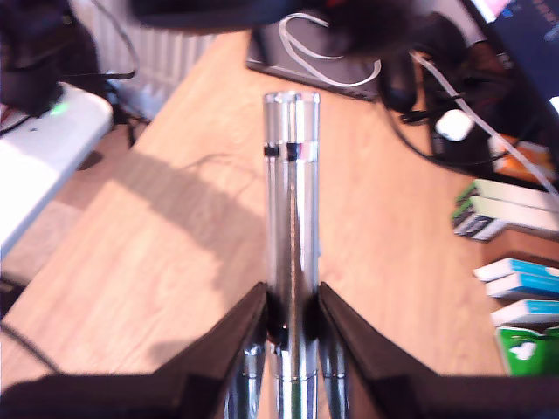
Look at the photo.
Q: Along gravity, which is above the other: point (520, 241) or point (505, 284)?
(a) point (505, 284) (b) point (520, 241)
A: (b) point (520, 241)
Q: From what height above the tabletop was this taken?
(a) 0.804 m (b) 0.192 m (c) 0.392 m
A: (c) 0.392 m
